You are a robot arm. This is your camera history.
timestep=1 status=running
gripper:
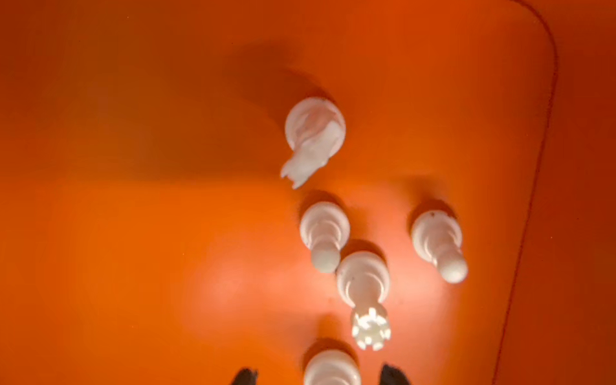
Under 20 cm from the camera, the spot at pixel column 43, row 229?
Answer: yep
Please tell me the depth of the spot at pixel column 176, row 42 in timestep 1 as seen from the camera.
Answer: approximately 12.5 cm
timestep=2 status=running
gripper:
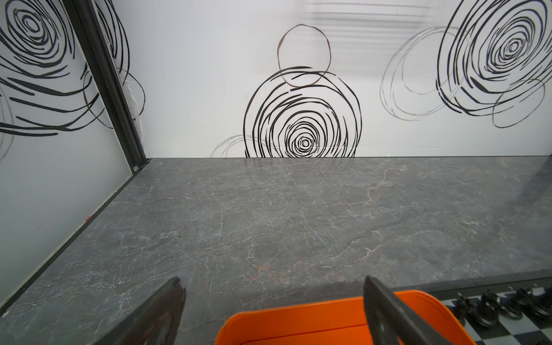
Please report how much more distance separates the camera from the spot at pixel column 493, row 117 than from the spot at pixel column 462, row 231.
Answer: approximately 21.0 cm
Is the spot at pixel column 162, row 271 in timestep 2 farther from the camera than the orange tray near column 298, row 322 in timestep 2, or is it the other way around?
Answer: the spot at pixel column 162, row 271 in timestep 2
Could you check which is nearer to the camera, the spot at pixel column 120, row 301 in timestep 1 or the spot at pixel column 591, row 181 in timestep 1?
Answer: the spot at pixel column 591, row 181 in timestep 1
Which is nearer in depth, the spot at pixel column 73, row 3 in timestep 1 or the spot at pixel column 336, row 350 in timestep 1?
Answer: the spot at pixel column 73, row 3 in timestep 1
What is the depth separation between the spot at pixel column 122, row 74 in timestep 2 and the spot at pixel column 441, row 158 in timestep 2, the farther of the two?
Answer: approximately 7.3 cm
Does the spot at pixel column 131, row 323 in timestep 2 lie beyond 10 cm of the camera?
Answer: nope
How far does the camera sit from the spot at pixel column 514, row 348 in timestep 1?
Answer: approximately 14.7 cm
